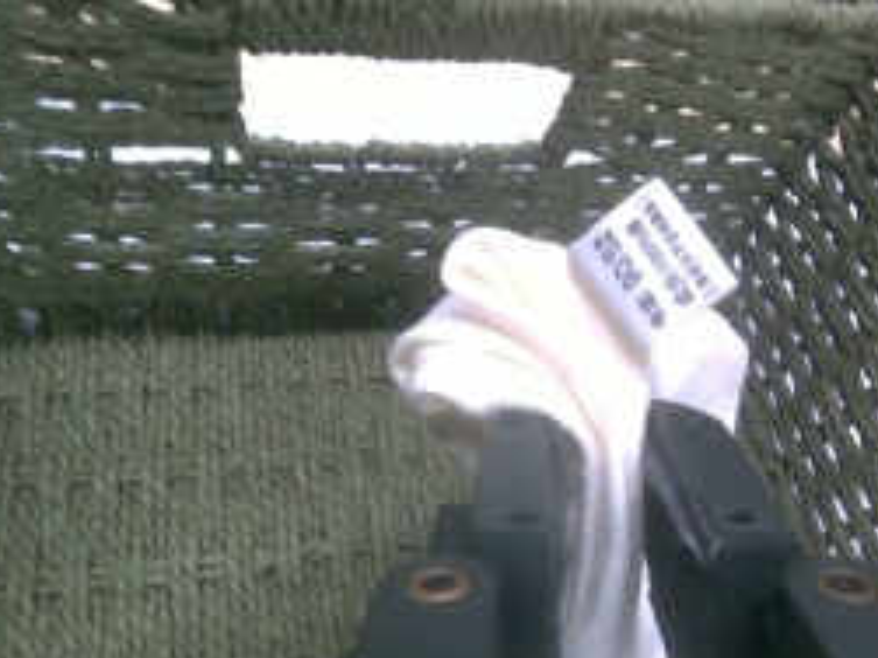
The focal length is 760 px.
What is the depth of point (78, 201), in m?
0.183
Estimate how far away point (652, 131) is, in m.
0.212
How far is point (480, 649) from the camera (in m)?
0.063
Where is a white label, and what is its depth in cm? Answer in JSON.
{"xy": [652, 250], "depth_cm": 10.8}
